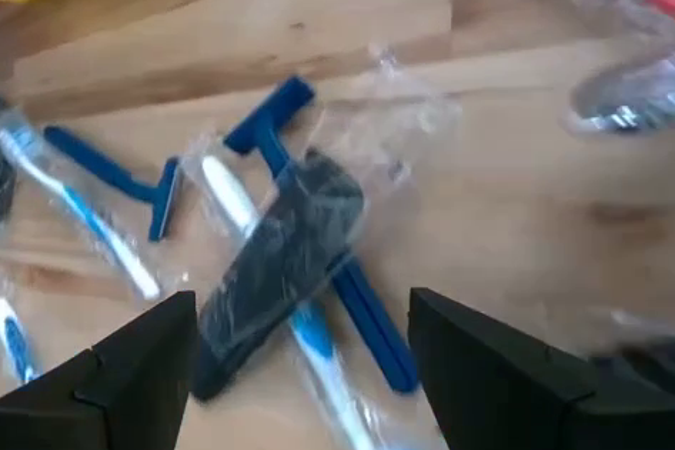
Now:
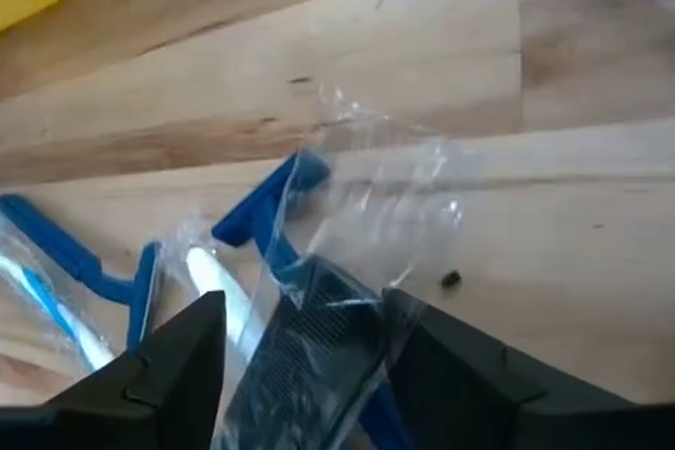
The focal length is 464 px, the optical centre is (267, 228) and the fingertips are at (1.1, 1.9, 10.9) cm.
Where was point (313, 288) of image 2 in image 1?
[312, 175]
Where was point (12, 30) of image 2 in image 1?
out of view
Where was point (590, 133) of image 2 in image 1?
[495, 59]
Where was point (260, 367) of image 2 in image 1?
[257, 242]
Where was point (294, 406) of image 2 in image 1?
[284, 267]
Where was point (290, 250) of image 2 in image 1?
[285, 155]
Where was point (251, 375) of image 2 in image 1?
[250, 247]
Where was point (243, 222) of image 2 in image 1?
[249, 133]
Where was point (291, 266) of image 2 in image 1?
[290, 163]
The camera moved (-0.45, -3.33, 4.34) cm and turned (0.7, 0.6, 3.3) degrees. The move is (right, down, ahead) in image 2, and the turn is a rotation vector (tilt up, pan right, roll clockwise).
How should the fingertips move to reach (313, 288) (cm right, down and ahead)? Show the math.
Match in image 1: (312, 175)
Lens distortion: small
With the camera's turn undone = (312, 175) rotated by (-0.7, -0.6, -3.3) degrees = (304, 178)
Disparity in y = 178 - 288 = -110 px
Pixels from centre = 178 - 228 = -50 px
Depth = (focal length * move down - pixels from centre * move ahead) / disparity = (464 * (-3.33) - (-50) * 4.34) / (-110) = (-1545.12 - (-217)) / (-110) = -1328.12 / (-110) = 12.1 cm
Right of the camera = (x - centre x) * depth / focal length = (313 - 267) * 12.1 / 464 = 1.2 cm
Down from the camera = (y - centre y) * depth / focal length = (288 - 228) * 12.1 / 464 = 1.6 cm
Offset = (right, down, depth) - fingertips = (1.2, 1.6, 12.1) - (1.1, 1.9, 10.9) = (0.1, -0.3, 1.2) cm
Between the fingers? maybe
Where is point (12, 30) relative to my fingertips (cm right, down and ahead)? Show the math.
Match in image 1: out of view, so can't triangulate
Depth: about 23.4 cm
Right of the camera: about -13.0 cm
Down from the camera: about -10.1 cm
Offset = (right, down, depth) - fingertips = (-13.0, -10.1, 23.4) - (1.1, 1.9, 10.9) = (-14.1, -12.0, 12.5) cm
Between the fingers? no
